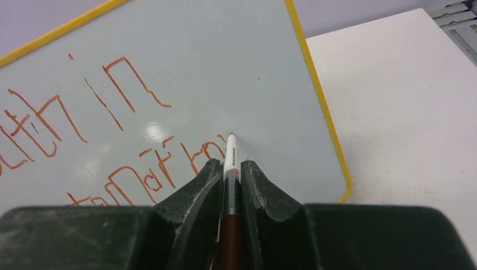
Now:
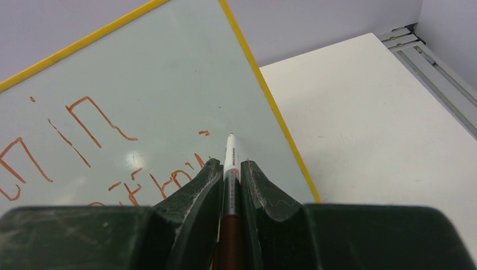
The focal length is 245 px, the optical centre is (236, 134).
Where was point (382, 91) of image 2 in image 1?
[428, 74]
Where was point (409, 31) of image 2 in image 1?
[467, 8]
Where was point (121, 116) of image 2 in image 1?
[157, 81]
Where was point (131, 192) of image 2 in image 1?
[161, 160]
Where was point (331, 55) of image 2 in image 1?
[372, 33]
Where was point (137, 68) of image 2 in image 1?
[176, 30]
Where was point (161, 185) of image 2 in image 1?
[191, 156]
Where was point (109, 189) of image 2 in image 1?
[140, 155]
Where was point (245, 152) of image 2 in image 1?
[279, 130]
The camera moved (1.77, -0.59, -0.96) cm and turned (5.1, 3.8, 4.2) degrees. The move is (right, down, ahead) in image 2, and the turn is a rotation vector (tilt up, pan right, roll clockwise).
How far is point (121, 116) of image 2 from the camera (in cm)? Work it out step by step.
In image 1: (157, 81)
Lens distortion: small
With the camera's turn undone = (157, 81) rotated by (-5.1, -3.8, -4.2) degrees = (137, 109)
Disparity in x = 137 − 121 = 16 px
Pixels from centre = 137 − 236 = -99 px
Depth = (focal length × move right − pixels from centre × move ahead) ÷ disparity = (245 × 1.77 − (-99) × (-0.96)) ÷ 16 = (433.65 − 95.04) ÷ 16 = 338.61 ÷ 16 = 21.2 cm
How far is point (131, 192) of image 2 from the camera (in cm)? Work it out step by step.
In image 1: (161, 160)
Lens distortion: small
With the camera's turn undone = (161, 160) rotated by (-5.1, -3.8, -4.2) degrees = (145, 189)
Disparity in x = 145 − 131 = 14 px
Pixels from centre = 145 − 236 = -91 px
Depth = (focal length × move right − pixels from centre × move ahead) ÷ disparity = (245 × 1.77 − (-91) × (-0.96)) ÷ 14 = (433.65 − 87.36) ÷ 14 = 346.29 ÷ 14 = 24.7 cm
